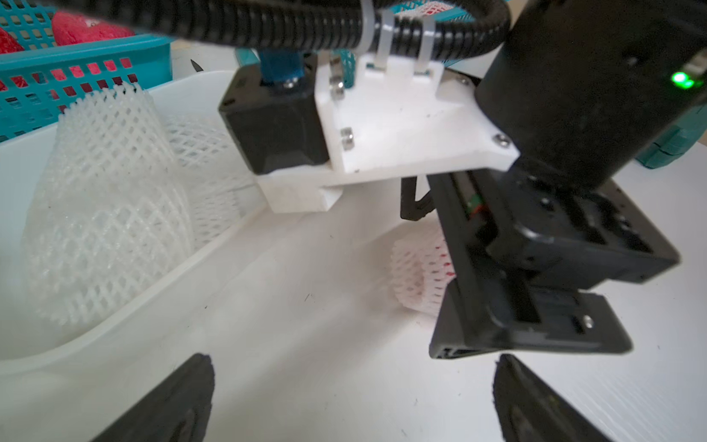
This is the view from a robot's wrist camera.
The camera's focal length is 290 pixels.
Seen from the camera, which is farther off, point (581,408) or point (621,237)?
Point (581,408).
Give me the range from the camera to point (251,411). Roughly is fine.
Around 7 in.
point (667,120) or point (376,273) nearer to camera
Point (667,120).
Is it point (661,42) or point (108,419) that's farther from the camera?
Point (108,419).
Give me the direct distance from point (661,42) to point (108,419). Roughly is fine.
Around 11 in.
